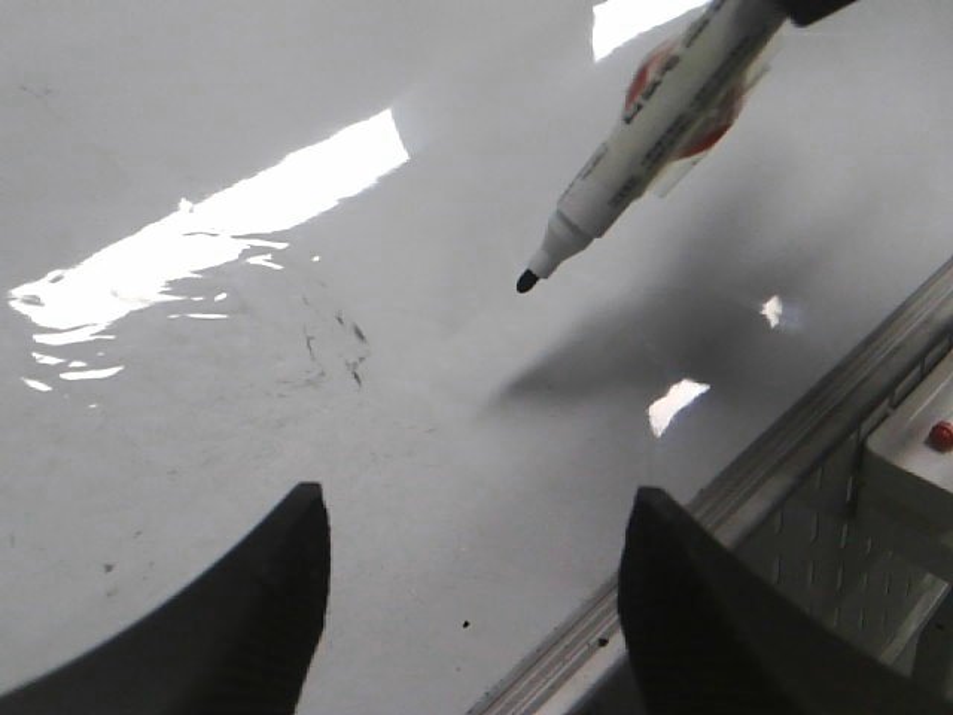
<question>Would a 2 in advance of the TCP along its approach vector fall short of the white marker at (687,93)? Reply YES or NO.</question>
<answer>YES</answer>
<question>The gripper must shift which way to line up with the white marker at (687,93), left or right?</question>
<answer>Right</answer>
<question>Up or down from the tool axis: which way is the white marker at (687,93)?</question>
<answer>Up</answer>
